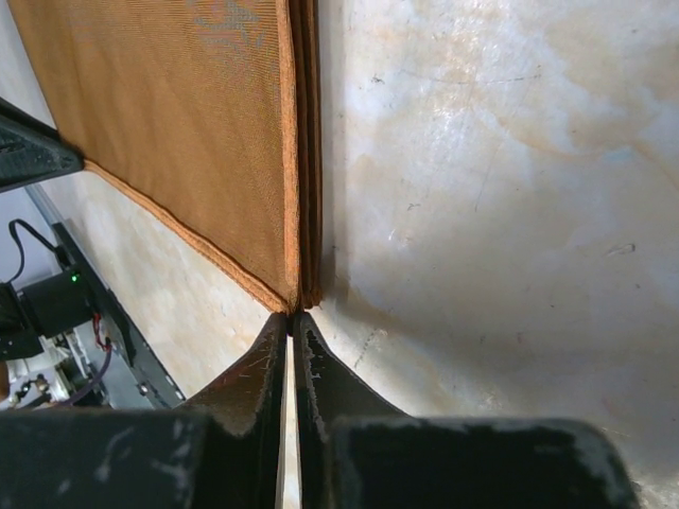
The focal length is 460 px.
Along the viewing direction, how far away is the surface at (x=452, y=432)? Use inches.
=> Around 1.3 in.
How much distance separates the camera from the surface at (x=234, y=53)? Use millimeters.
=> Around 133 mm.
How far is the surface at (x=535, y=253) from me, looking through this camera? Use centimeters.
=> Around 8.8 cm.
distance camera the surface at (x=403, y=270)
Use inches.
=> Around 4.6 in.
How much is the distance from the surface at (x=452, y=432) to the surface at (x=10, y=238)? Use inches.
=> Around 34.2 in.
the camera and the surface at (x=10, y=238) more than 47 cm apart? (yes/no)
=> Yes.
